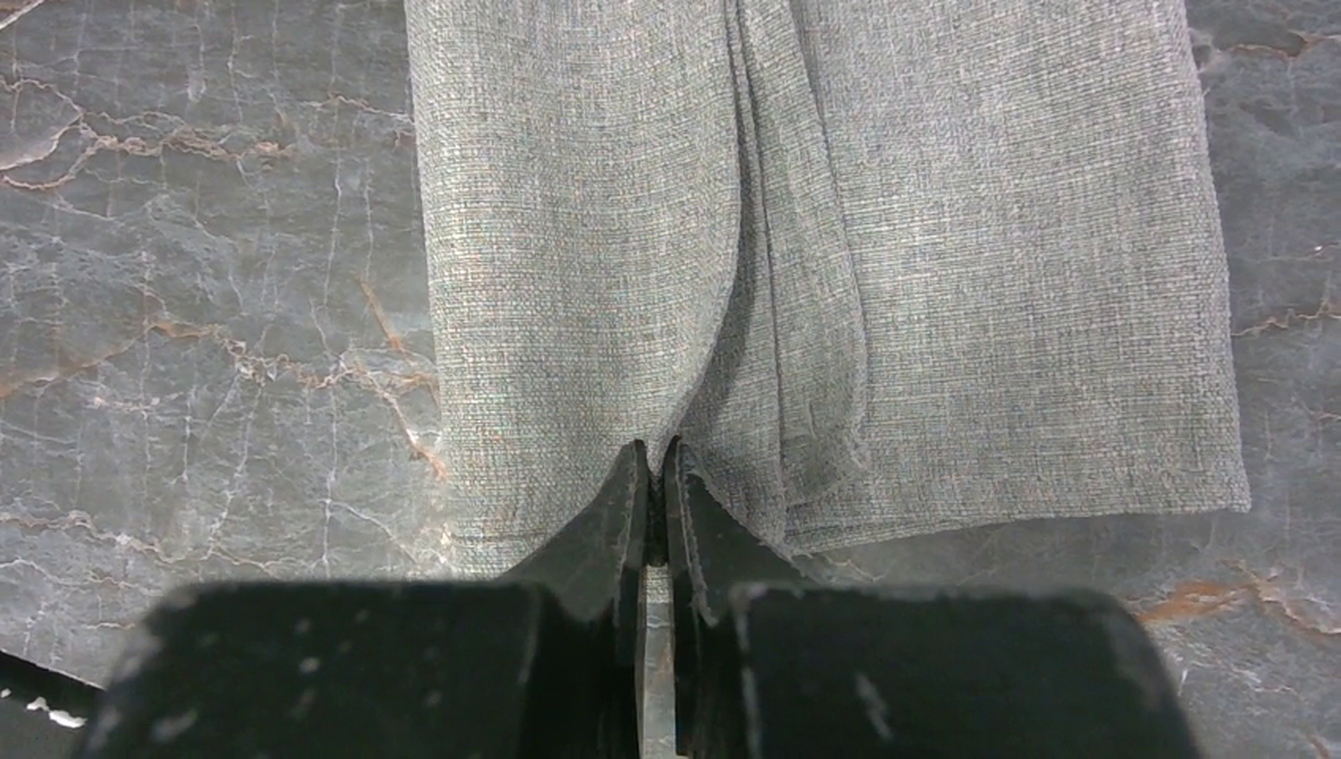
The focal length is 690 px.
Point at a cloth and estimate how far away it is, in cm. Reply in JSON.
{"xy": [821, 225], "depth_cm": 15.2}
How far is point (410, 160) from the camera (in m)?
0.164
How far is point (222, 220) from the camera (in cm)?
16.8
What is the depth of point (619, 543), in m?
0.091
